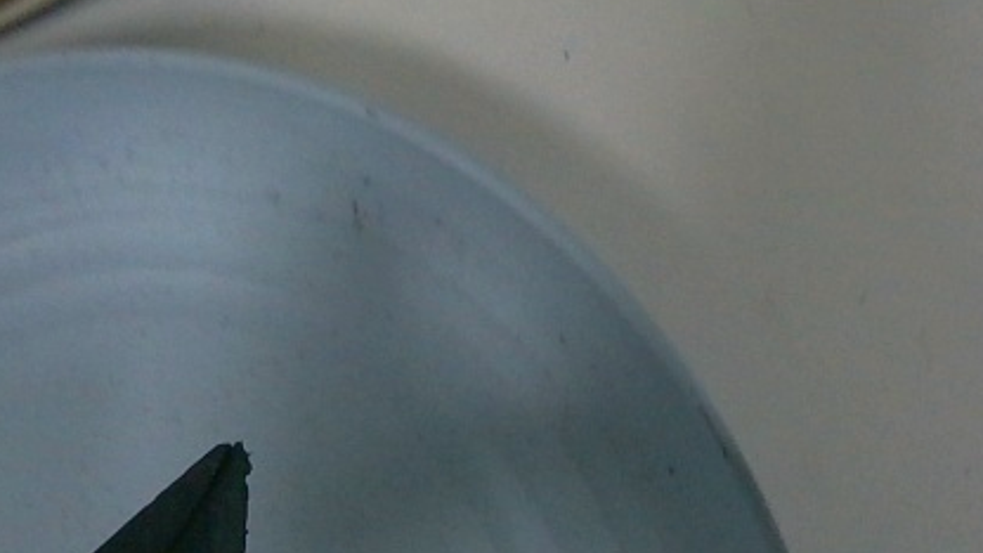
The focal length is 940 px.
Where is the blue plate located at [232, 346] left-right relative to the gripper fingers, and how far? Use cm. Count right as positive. -5.6
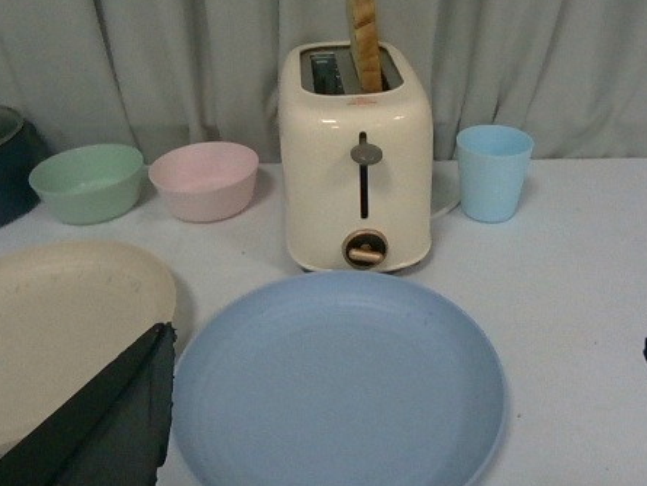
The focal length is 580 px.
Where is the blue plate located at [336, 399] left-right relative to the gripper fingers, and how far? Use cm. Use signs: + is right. -1.2
